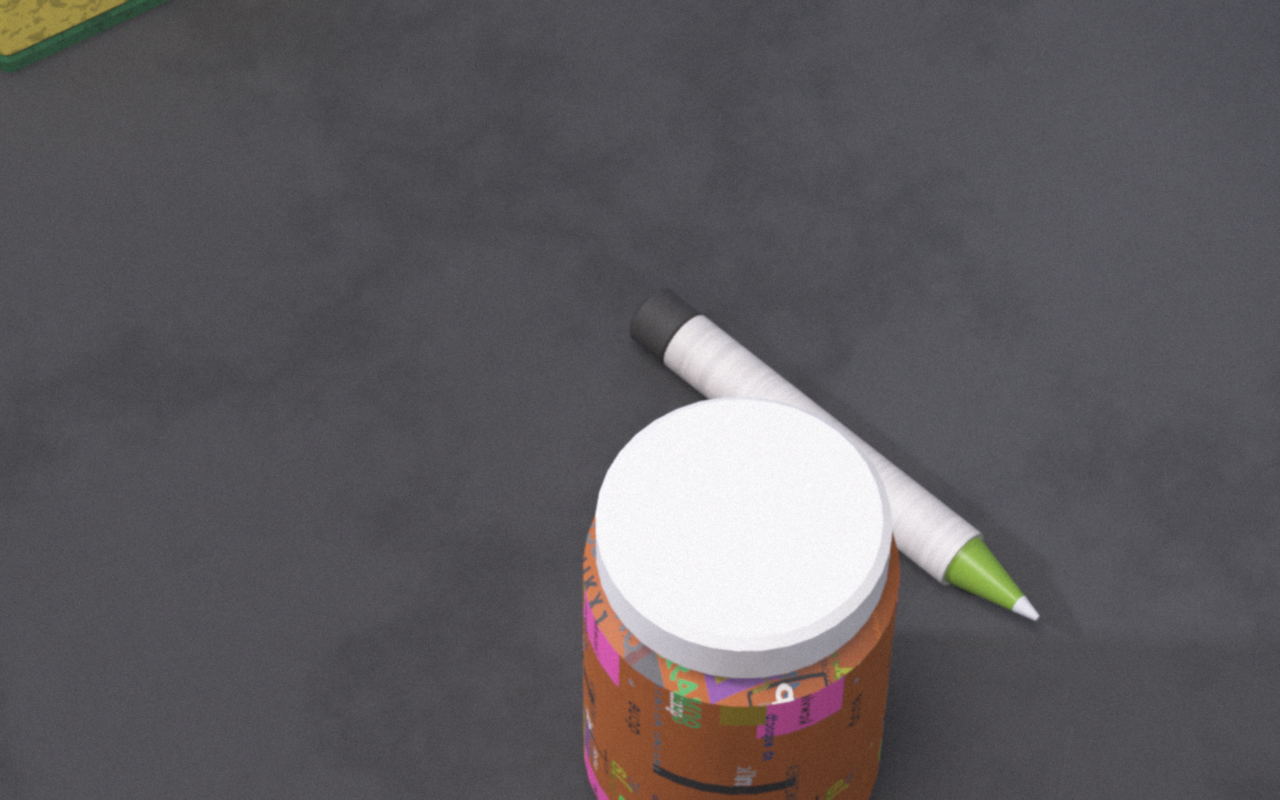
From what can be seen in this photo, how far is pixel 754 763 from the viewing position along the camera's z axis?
94.7cm

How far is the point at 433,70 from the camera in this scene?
1.11m

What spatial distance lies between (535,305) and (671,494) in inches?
6.05

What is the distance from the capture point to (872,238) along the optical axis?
1.08 m

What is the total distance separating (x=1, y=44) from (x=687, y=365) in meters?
0.18

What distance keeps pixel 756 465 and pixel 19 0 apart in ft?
0.83

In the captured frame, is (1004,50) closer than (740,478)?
No

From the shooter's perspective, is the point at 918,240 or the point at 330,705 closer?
the point at 330,705

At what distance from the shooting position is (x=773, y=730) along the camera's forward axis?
0.94 metres

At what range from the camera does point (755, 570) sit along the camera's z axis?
36.21 inches

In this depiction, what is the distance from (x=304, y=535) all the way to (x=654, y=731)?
12.8 centimetres

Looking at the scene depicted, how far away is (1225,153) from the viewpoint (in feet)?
3.61

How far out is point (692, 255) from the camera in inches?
42.60

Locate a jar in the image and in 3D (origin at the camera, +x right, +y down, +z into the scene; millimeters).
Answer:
(738, 610), at (19, 41, 915)

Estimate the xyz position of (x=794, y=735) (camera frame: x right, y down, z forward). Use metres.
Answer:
(0.031, 0.068, 0.940)

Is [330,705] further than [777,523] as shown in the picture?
Yes

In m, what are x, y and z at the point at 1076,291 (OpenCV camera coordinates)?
(0.101, -0.025, 1.078)

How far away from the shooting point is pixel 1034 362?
106.7cm
